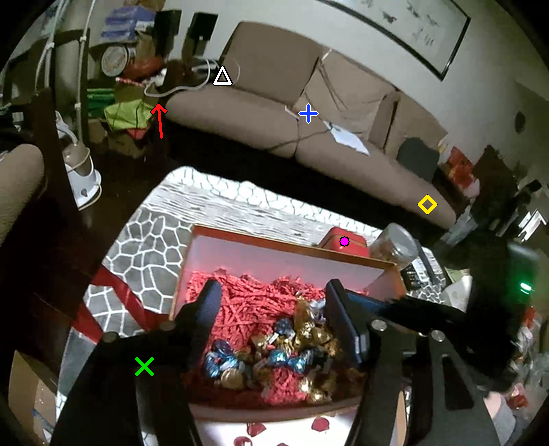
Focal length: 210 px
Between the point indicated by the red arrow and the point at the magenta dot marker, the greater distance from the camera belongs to the point indicated by the red arrow.
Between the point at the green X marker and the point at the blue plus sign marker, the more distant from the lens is the point at the blue plus sign marker.
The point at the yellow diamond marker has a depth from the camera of 100.3 centimetres.
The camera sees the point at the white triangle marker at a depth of 102.6 centimetres.
